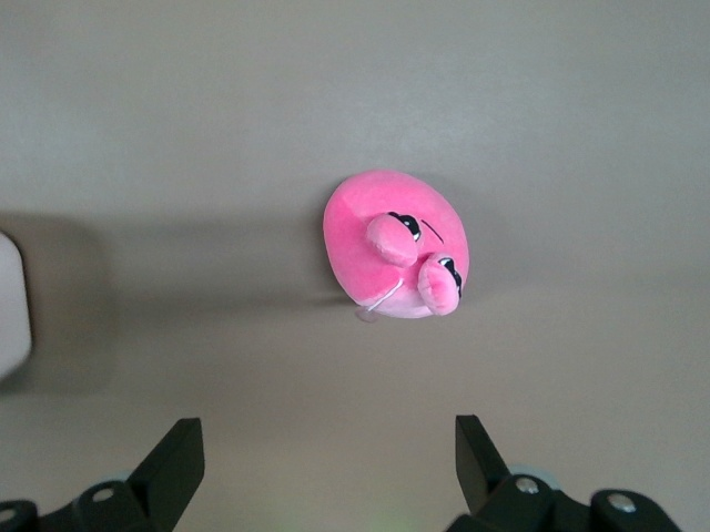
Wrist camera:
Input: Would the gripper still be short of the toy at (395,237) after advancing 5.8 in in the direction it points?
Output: yes
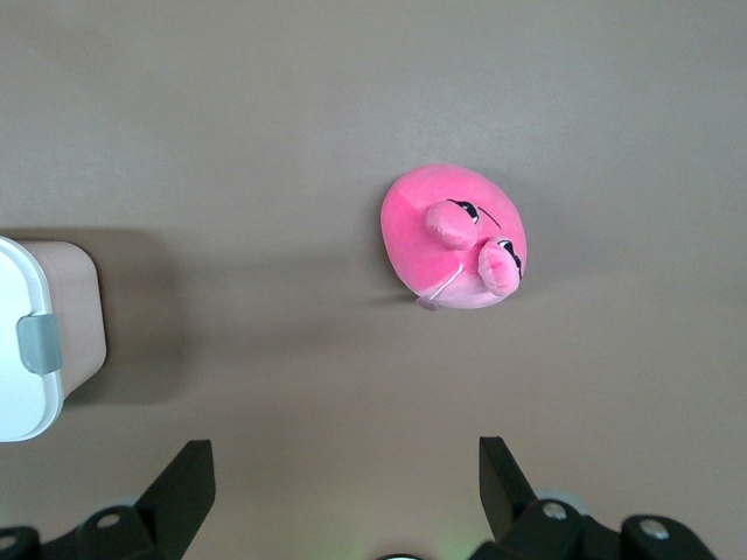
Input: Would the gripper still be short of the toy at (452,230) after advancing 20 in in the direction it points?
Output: no
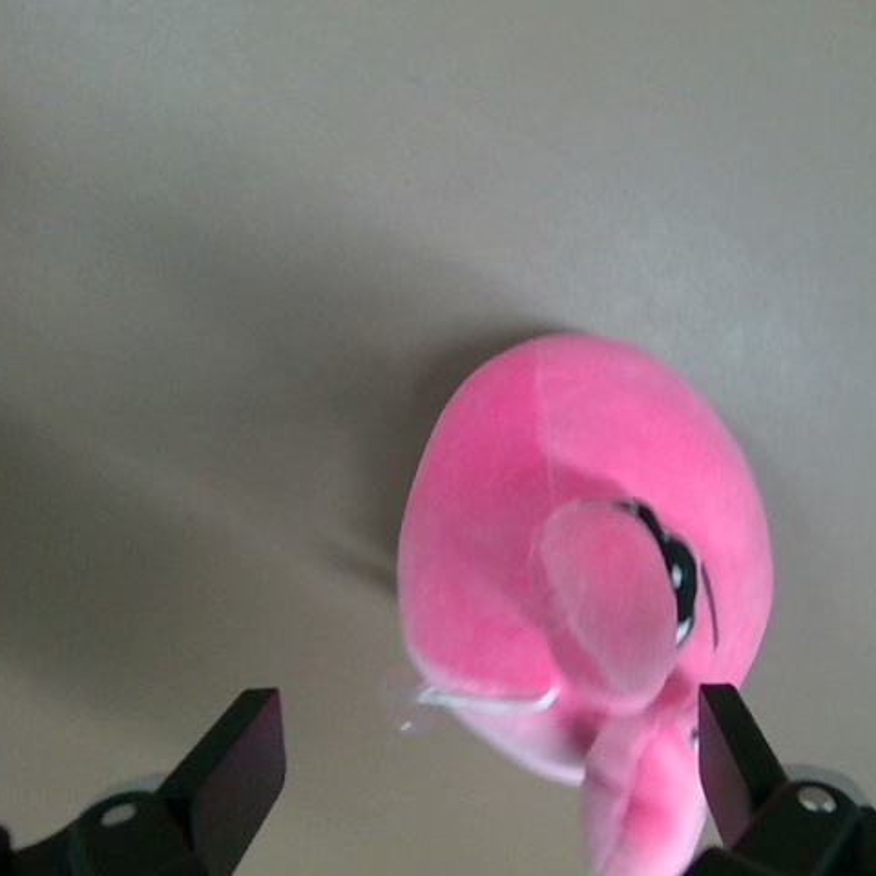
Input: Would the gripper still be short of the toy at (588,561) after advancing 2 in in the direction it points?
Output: no
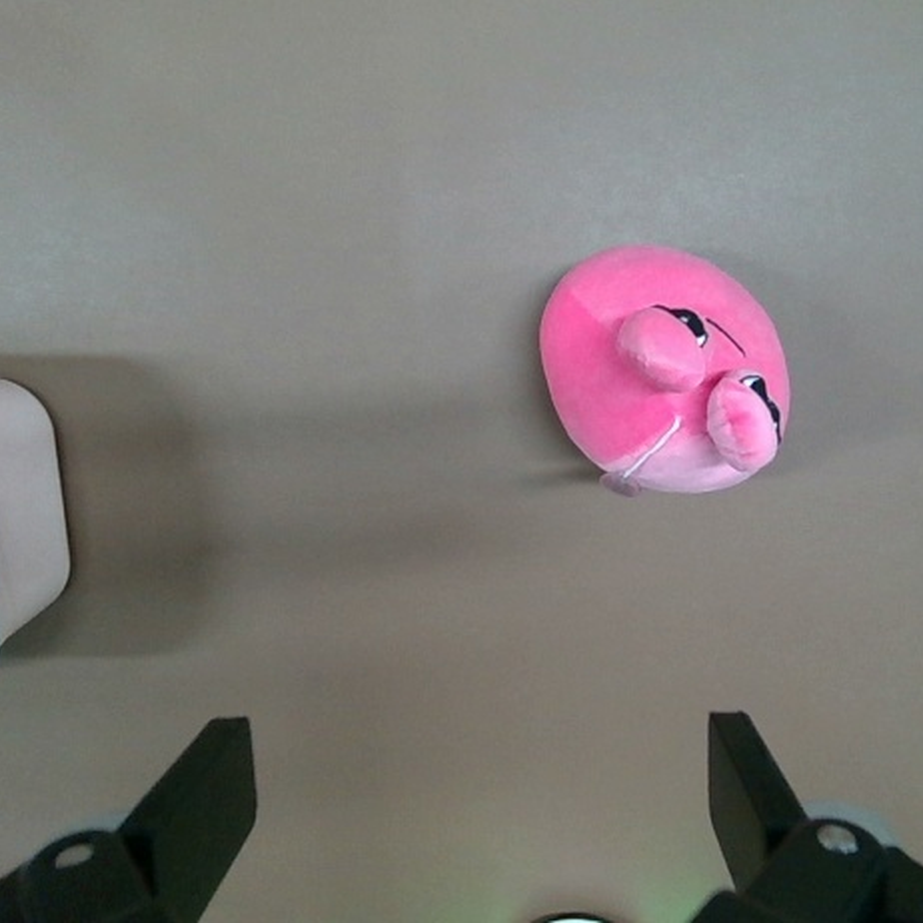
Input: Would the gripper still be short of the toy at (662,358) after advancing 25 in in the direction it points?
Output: no
